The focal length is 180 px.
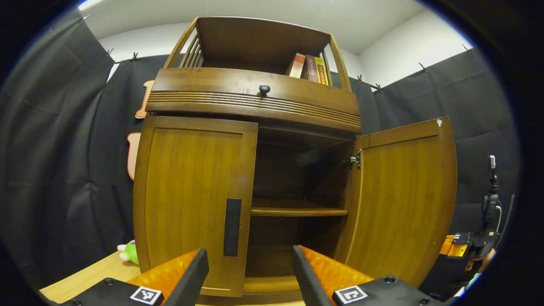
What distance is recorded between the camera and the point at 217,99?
1.285 feet

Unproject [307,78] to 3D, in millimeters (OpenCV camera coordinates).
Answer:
(142, -324, 633)

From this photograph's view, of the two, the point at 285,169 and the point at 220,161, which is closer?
the point at 220,161

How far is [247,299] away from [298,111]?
0.651 m

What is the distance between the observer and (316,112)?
436 mm

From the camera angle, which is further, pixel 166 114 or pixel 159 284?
pixel 166 114

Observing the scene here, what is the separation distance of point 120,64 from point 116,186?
40.39 inches

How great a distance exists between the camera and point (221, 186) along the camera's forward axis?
1.204 ft

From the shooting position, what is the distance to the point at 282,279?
0.429m

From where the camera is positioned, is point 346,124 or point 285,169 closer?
point 346,124

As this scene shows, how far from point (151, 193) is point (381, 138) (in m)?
0.529

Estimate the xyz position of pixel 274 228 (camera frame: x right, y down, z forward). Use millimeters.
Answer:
(19, 383, 739)

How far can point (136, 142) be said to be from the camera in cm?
77.8

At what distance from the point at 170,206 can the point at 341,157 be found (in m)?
0.481

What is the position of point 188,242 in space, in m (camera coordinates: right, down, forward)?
(-0.183, 0.229, 0.324)

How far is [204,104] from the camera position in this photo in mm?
382

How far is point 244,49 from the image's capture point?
0.789 m

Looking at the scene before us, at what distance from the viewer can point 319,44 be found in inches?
27.63

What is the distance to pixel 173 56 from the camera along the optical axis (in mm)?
438

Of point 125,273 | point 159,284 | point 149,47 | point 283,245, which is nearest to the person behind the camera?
point 159,284

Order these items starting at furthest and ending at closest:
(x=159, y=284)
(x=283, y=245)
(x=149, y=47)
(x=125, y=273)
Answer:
(x=149, y=47)
(x=283, y=245)
(x=125, y=273)
(x=159, y=284)

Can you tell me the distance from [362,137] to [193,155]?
407 mm

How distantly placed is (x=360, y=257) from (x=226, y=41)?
1.078 meters
